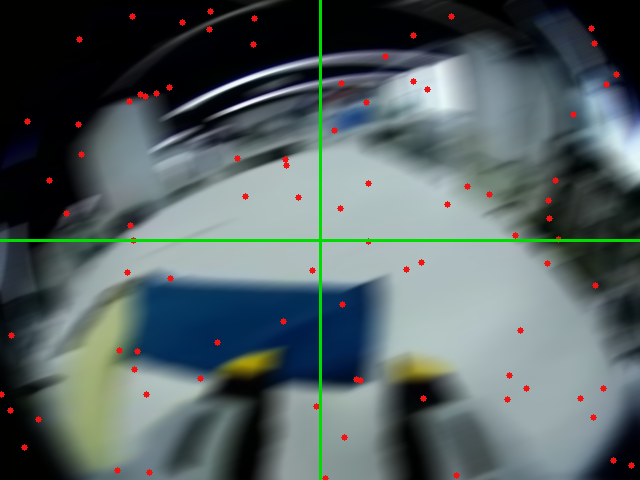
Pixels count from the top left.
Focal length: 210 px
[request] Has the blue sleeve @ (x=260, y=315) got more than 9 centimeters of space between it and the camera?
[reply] yes
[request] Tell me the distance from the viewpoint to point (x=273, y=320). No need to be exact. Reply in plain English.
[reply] Point (x=273, y=320) sits 18 centimeters from the camera.
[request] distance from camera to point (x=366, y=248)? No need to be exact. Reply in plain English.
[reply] The scene depth at point (x=366, y=248) is 23 centimeters.
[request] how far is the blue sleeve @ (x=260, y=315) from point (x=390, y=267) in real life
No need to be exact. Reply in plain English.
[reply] The Euclidean distance from point (x=390, y=267) to the blue sleeve @ (x=260, y=315) measures 13 centimeters.
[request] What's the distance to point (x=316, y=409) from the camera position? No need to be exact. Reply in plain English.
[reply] The distance between the lens and point (x=316, y=409) is 11 centimeters.
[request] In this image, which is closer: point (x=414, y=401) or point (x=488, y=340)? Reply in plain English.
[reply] Of point (x=414, y=401) and point (x=488, y=340), the one in front from the camera's view is point (x=414, y=401).
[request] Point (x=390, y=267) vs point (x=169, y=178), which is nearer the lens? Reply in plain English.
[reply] Comparing how far point (x=390, y=267) and point (x=169, y=178) are from the camera, the nearer is point (x=390, y=267).
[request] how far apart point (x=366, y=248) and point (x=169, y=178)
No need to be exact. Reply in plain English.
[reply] distance from point (x=366, y=248) to point (x=169, y=178) is roughly 280 centimeters
